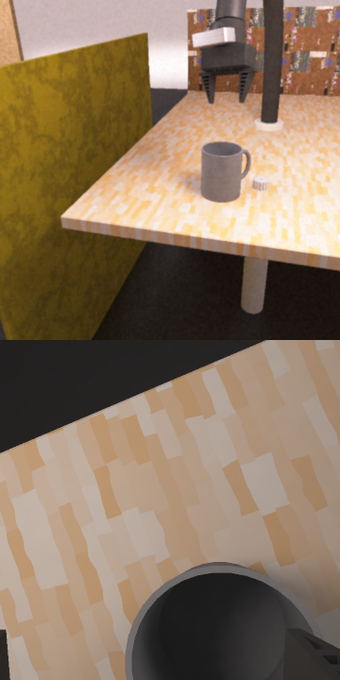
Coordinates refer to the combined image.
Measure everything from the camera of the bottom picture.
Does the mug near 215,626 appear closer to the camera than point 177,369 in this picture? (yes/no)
Yes.
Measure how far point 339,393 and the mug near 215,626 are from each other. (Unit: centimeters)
About 16.9 cm apart.
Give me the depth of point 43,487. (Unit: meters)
Point 43,487 sits about 0.321 m away.
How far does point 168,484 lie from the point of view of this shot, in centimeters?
Roughly 31.2 cm.
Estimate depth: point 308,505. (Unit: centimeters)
I'd estimate 30.2 cm.
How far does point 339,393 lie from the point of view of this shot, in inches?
Around 12.1 in.
